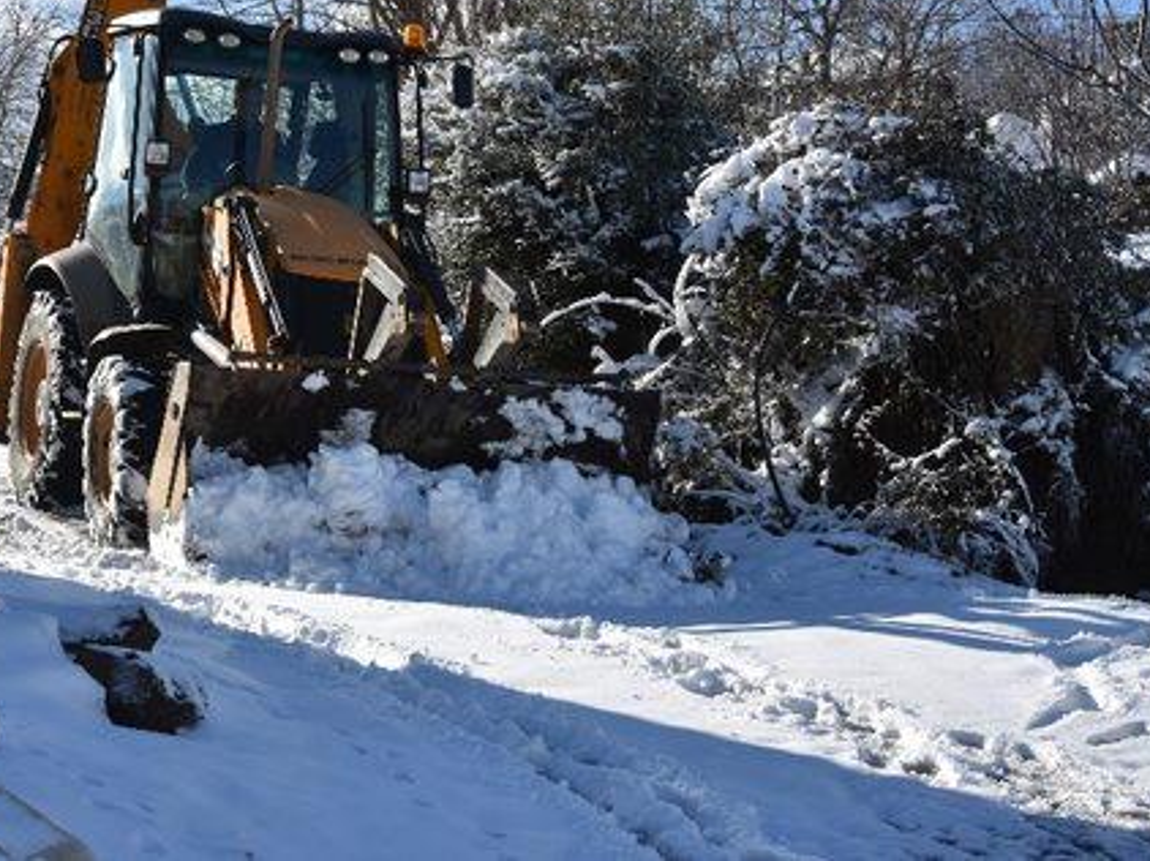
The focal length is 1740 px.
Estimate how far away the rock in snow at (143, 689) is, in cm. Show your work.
Opposite edges: (70, 644), (186, 732)
True span ≈ 33.9 cm
Span in pixels = √((186 - 70)² + (732 - 644)²) = 146 px
Depth = focal length · true span / span in pixels = 1740 · 33.9 / 146 = 404.0 cm
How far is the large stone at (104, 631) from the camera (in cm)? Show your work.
Opposite edges: (59, 629), (159, 628)
True span ≈ 26.6 cm
Span in pixels = √((159 - 59)² + (629 - 628)²) = 100 px
Depth = focal length · true span / span in pixels = 1740 · 26.6 / 100 = 462.8 cm
